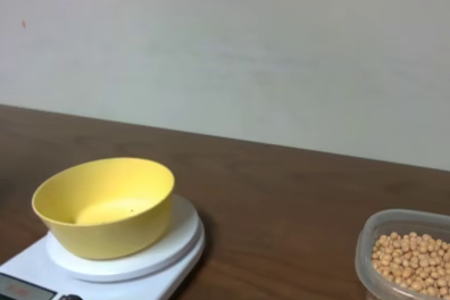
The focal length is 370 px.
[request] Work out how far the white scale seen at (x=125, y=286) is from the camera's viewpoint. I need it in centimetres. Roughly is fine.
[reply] About 31 centimetres
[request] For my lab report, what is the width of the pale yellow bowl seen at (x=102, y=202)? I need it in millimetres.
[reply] About 111 millimetres
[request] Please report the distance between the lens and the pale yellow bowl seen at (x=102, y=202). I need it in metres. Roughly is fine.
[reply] About 0.37 metres
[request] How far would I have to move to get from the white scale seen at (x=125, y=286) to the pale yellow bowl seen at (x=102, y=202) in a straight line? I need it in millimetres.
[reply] About 105 millimetres
